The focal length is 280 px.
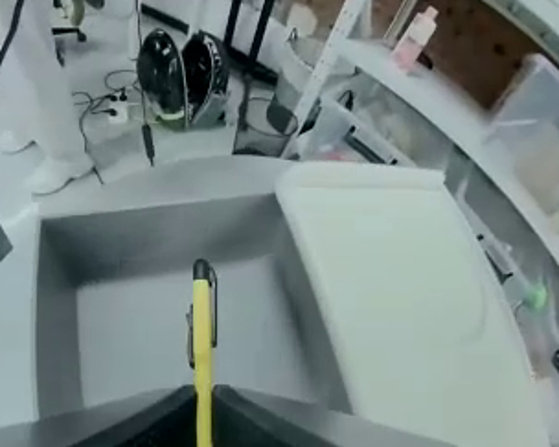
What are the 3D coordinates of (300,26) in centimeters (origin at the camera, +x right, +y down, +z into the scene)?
(16.8, -114.0, 150.4)

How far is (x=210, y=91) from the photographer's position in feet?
3.723

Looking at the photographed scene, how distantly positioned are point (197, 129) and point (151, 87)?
12.10 inches

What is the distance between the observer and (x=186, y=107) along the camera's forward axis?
1155 mm

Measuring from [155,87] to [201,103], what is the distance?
0.217 meters

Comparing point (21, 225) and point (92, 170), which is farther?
point (92, 170)

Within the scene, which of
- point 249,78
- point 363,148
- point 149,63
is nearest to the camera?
point 363,148

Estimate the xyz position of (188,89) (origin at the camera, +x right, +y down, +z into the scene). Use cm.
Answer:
(-40.1, -64.4, 121.3)

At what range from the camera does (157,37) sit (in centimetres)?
94.0

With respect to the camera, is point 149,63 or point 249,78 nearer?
point 149,63

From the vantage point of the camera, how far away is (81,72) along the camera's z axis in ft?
4.603

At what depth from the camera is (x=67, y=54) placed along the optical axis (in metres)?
1.475

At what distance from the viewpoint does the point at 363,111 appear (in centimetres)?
115.6

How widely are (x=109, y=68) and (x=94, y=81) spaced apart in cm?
16.4

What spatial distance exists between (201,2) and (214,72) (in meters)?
0.963

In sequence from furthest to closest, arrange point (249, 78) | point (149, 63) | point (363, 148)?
point (249, 78), point (149, 63), point (363, 148)

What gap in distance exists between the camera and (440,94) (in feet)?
2.935

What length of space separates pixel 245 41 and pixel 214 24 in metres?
0.273

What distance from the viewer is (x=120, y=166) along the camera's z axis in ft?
3.724

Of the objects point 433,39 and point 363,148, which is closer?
point 363,148

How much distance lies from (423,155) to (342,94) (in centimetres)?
38.9

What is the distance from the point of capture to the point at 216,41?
1061 millimetres

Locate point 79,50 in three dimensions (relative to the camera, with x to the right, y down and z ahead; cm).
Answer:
(-134.0, -131.2, 152.7)
